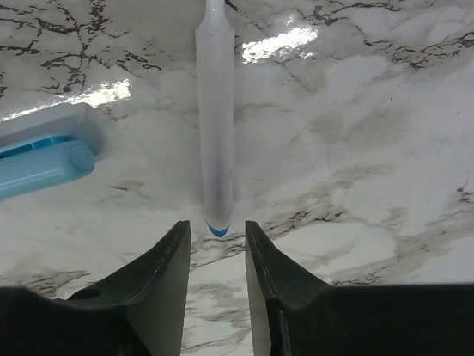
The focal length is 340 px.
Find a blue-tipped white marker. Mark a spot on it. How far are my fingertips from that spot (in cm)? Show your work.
Where the fingertips would meet: at (216, 228), depth ~ 14.9 cm
Blue-tipped white marker: at (214, 32), depth ~ 10.7 cm
Forward = object depth - fingertip depth = 10.7 - 14.9 = -4.2 cm
Right of the fingertips ~ 0.1 cm
Down from the fingertips ~ -6.8 cm
Distance = sqrt(forward**2 + right**2 + down**2) = sqrt((-4.2)**2 + 0.1**2 + (-6.8)**2) = 8.0 cm
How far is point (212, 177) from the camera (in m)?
0.143
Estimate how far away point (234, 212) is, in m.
0.167
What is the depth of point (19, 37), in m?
0.106
